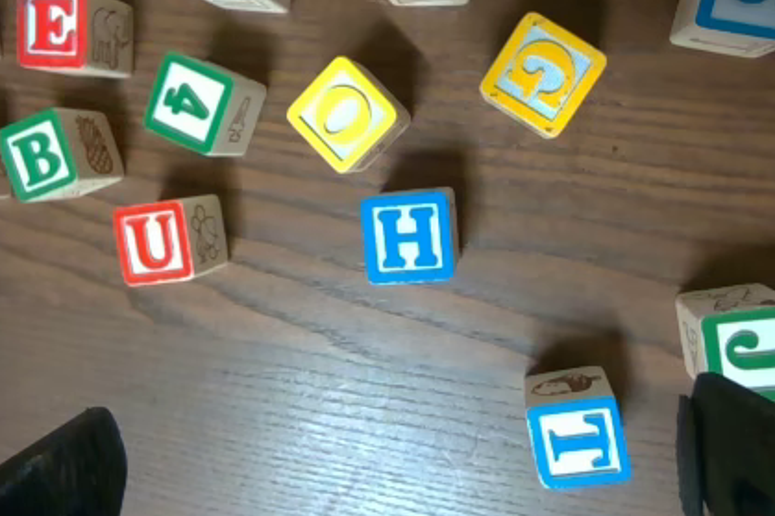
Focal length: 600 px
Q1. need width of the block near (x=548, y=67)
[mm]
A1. About 30 mm, judging by the image.

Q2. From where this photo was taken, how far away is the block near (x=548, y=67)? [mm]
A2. Its depth is about 191 mm.

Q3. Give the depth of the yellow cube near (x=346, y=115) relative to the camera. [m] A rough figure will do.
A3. Close to 0.21 m.

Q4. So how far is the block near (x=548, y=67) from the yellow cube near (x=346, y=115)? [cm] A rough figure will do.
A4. Around 7 cm.

